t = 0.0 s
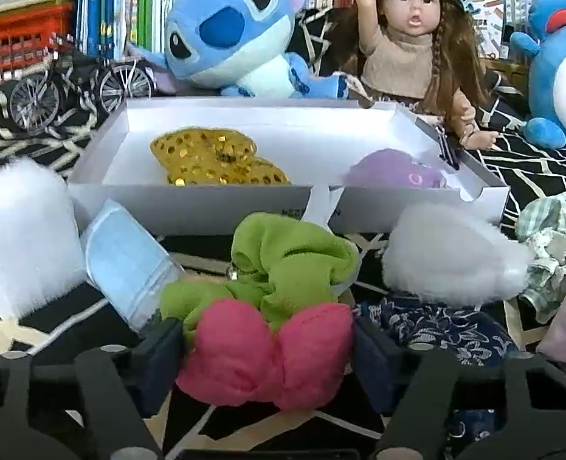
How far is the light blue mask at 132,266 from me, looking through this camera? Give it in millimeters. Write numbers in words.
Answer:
two hundred thirteen millimetres
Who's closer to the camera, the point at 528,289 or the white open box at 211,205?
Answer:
the point at 528,289
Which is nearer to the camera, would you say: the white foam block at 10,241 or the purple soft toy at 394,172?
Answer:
the white foam block
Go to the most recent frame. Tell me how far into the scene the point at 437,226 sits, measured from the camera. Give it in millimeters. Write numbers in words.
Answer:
two hundred seventeen millimetres
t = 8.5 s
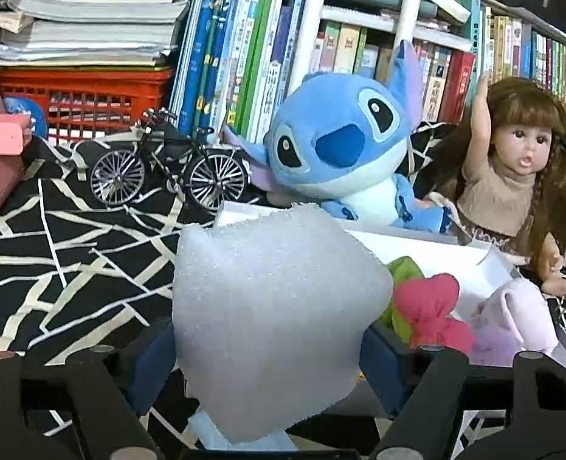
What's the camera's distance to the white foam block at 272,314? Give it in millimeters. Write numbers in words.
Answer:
one hundred eighteen millimetres
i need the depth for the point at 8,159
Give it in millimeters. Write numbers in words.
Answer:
four hundred nineteen millimetres
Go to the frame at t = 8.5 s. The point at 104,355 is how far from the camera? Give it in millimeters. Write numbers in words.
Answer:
ninety-nine millimetres
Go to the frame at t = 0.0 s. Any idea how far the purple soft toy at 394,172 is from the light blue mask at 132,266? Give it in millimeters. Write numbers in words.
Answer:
one hundred eighty-four millimetres
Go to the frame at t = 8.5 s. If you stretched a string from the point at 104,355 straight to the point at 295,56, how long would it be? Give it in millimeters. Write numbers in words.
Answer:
four hundred forty-eight millimetres
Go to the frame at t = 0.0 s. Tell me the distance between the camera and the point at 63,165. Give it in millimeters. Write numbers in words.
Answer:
three hundred sixty-three millimetres
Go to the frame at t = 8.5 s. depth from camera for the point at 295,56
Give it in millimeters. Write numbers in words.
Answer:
four hundred eighty-three millimetres
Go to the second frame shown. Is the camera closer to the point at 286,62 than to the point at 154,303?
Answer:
no
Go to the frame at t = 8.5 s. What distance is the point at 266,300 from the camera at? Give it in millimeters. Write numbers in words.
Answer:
one hundred eighteen millimetres
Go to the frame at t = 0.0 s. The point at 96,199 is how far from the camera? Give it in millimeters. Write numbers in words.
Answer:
two hundred fifty-four millimetres
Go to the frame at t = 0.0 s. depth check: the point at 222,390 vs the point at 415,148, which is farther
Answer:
the point at 415,148
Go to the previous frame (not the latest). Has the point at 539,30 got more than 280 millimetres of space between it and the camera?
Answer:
yes
